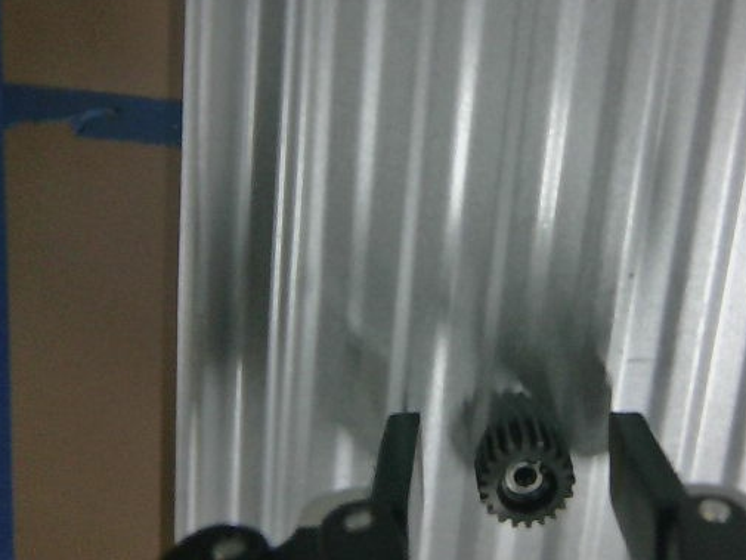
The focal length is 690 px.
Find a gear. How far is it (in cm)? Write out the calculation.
Position in the image: (525, 475)
Edge pixels: (476, 470), (567, 448)
Span in pixels = √((567 − 476)² + (470 − 448)²) = 94 px
Actual span ≈ 2.1 cm
Distance from the camera = focal length × actual span / span in pixels = 690 × 2.1 / 94 = 15.4 cm
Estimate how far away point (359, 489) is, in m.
0.159
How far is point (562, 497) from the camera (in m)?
0.150
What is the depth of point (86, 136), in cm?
14.8
